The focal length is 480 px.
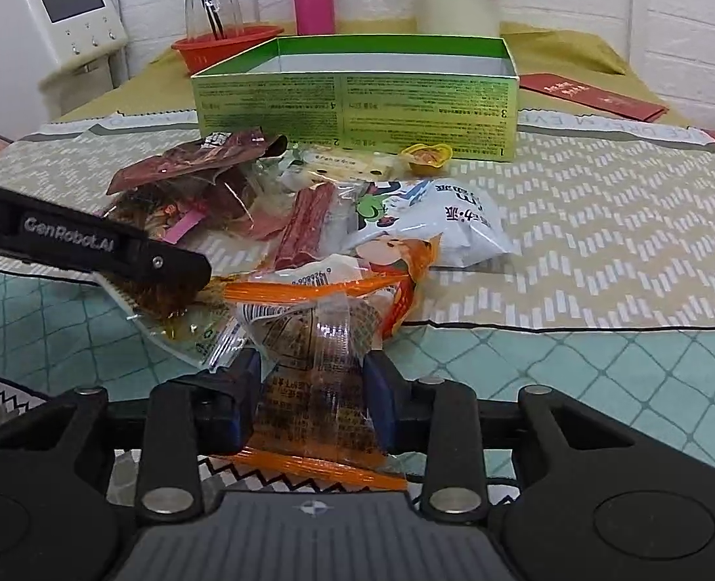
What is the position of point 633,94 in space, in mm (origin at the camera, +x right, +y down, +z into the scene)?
(390, -256, 561)

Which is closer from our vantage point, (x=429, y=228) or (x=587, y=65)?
(x=429, y=228)

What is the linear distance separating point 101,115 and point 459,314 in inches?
22.74

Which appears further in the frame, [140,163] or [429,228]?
[140,163]

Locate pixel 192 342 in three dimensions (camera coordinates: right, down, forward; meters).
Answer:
(-0.071, 0.024, 0.204)

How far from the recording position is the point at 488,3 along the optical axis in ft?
1.983

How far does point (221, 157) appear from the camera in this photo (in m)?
0.290

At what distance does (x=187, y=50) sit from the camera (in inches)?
25.83

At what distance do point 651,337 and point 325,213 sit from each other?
6.92 inches

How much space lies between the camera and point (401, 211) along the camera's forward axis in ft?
0.860

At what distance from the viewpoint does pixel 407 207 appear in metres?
0.263

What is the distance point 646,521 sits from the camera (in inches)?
2.00

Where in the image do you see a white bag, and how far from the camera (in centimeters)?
(438, 219), 25.1 centimeters

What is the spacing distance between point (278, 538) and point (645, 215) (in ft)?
1.092

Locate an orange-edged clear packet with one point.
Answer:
(320,396)

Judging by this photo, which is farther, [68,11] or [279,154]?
[68,11]

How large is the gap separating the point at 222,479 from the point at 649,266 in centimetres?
25.0

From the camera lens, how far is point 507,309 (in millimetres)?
231

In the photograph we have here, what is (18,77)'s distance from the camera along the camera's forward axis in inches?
25.24
